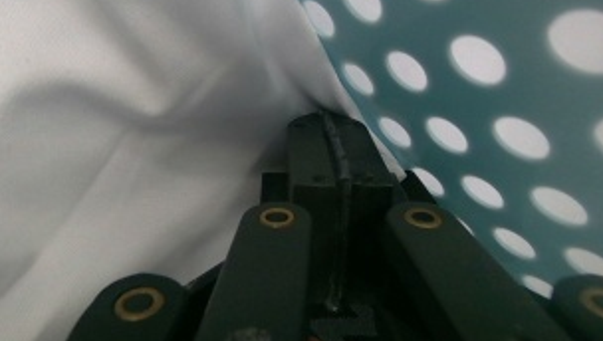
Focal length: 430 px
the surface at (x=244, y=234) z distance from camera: 6.9 cm
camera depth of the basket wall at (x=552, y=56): 6.5 cm
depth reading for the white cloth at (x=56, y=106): 9.5 cm
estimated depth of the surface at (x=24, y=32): 8.7 cm
